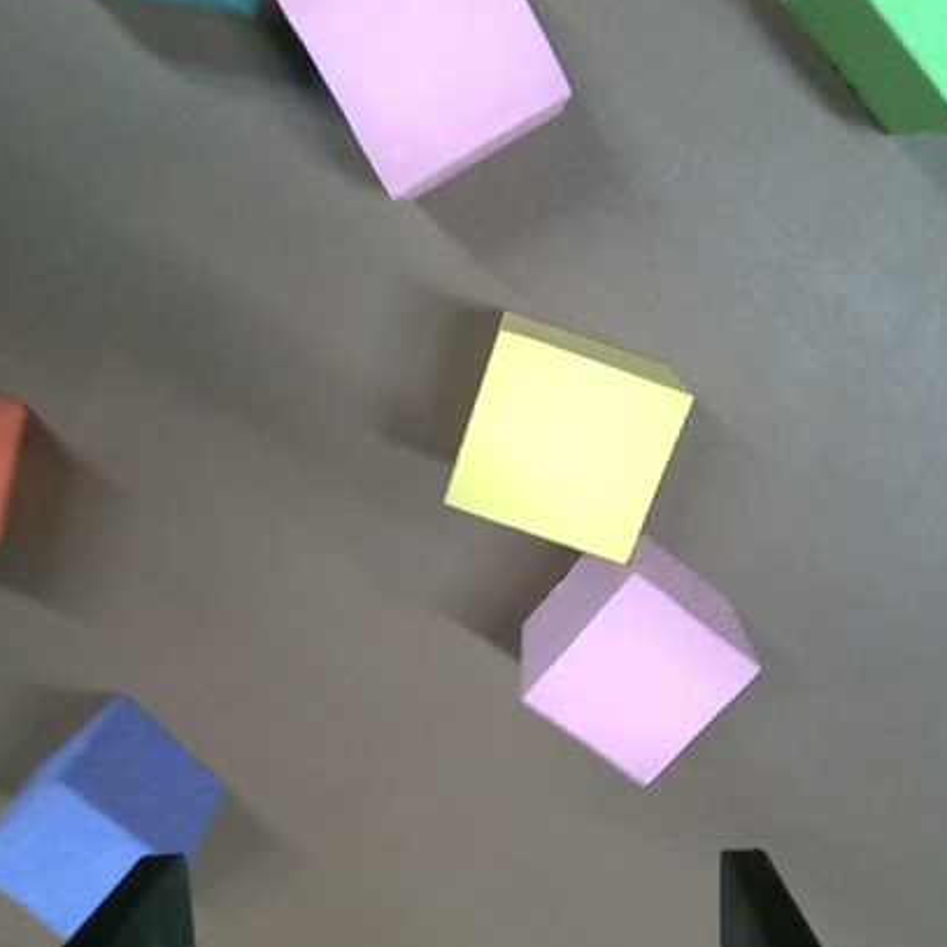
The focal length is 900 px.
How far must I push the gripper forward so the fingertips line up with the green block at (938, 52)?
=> 106 millimeters
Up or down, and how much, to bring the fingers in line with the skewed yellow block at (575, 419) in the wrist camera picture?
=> up by 83 millimeters
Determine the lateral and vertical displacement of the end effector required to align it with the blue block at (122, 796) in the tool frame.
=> left by 141 millimeters; down by 62 millimeters
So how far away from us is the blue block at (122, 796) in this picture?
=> 348 millimeters
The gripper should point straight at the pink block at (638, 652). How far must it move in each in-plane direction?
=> right by 54 millimeters; up by 3 millimeters
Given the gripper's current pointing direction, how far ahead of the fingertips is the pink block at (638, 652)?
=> 147 millimeters
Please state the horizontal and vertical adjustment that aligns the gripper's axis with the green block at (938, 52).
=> right by 129 millimeters; up by 184 millimeters
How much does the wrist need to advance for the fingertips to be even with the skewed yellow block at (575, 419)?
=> 131 millimeters
